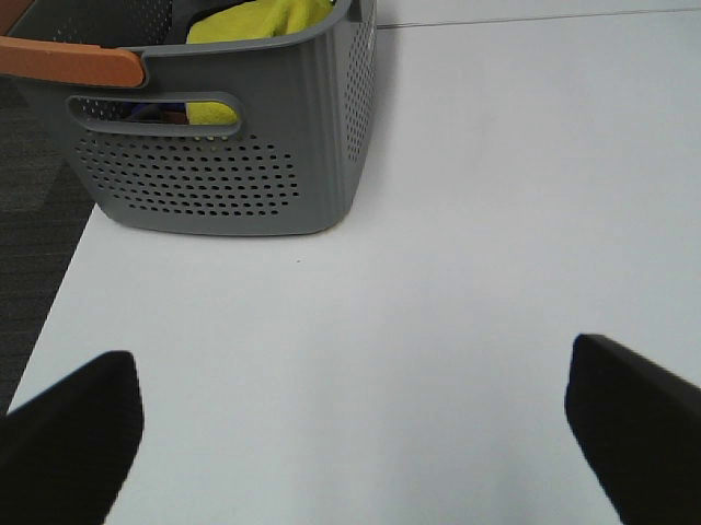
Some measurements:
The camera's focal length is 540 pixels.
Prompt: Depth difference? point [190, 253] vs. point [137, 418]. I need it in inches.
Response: Close to 13.7 inches.

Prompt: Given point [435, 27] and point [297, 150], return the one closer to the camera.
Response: It looks like point [297, 150] is nearer.

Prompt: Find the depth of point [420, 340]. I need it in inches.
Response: Close to 15.6 inches.

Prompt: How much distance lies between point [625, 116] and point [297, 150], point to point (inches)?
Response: Estimated: 14.0 inches.

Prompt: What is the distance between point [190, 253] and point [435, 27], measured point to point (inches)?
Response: I'd say 16.5 inches.

